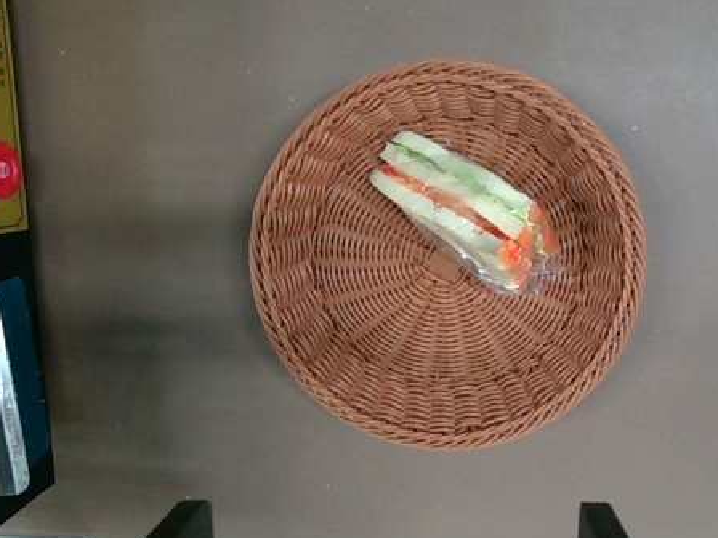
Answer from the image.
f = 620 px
Input: For a person standing where the camera is and facing the same way, which hand, left or right, is farther from the sandwich?
Output: Left.
Input: If the two vertical halves of the frame changed places, would the sandwich be found to the right of the centre line?
Output: No.
